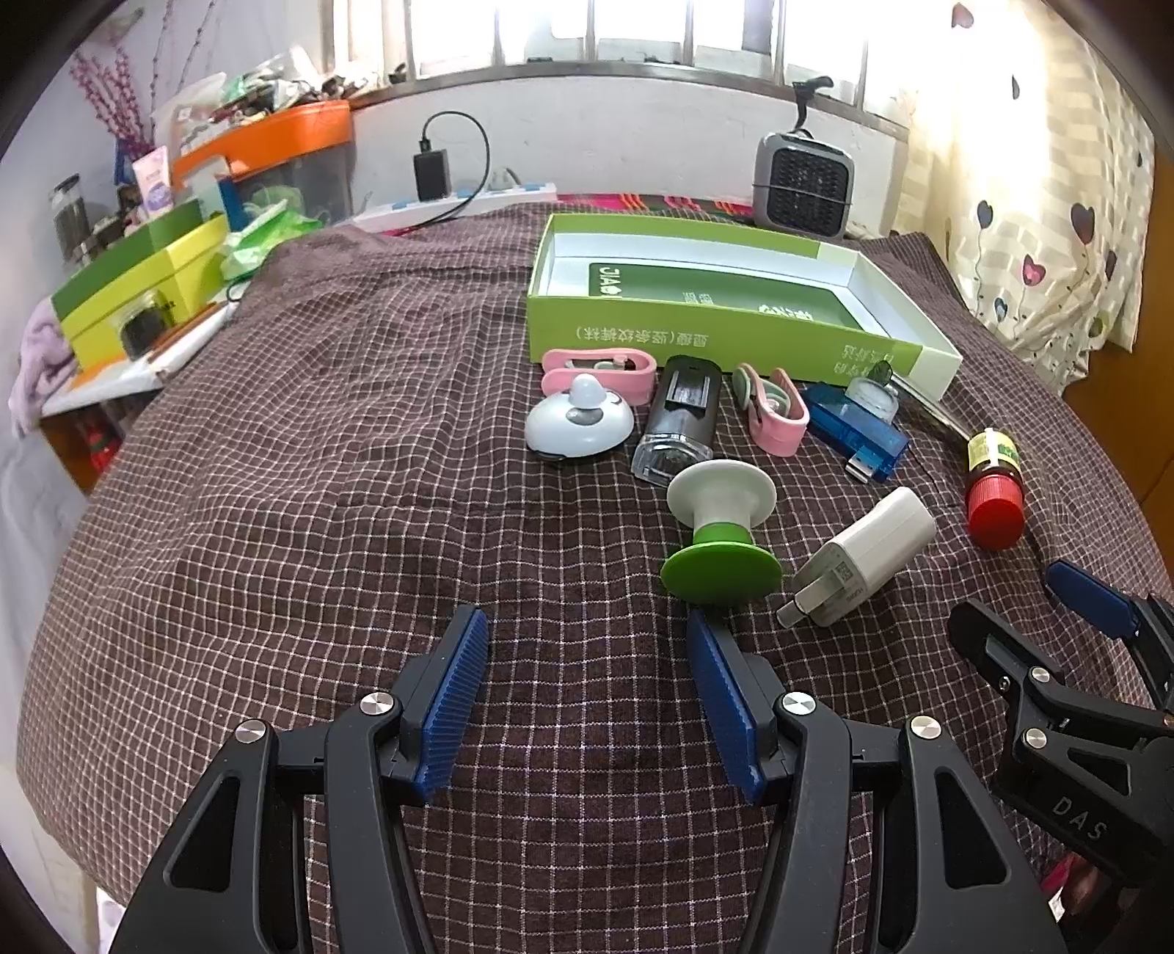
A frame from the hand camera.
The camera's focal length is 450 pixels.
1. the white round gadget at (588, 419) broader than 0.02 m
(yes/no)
yes
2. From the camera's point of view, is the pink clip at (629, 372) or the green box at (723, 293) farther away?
the green box
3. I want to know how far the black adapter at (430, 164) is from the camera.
407 mm
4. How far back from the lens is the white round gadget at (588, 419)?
152 mm
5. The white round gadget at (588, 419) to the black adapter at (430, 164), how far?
489 mm
